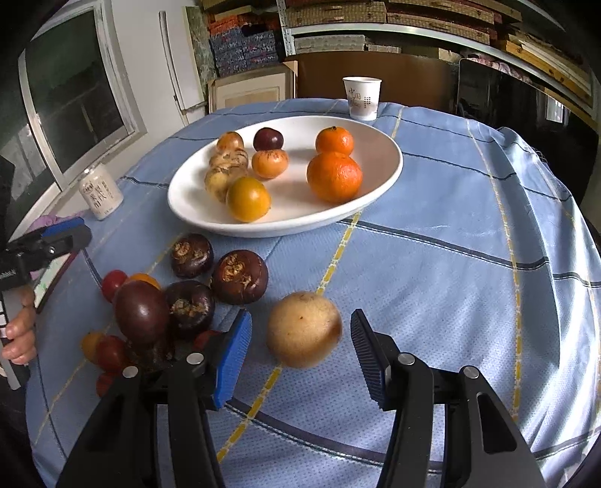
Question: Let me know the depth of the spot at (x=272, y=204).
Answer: 21.3 centimeters

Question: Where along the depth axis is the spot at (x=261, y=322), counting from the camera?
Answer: 14.7 centimeters

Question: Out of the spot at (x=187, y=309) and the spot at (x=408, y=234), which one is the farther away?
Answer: the spot at (x=408, y=234)

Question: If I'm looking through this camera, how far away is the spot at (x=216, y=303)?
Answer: 15.8 centimeters

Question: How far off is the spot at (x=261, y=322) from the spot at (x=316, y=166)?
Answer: 12.7 centimeters

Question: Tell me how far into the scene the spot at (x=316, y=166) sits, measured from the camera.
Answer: 18.0 centimeters

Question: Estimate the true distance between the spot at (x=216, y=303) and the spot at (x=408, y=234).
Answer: 16.1 centimeters

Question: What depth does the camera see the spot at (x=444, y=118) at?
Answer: 36.7 centimeters

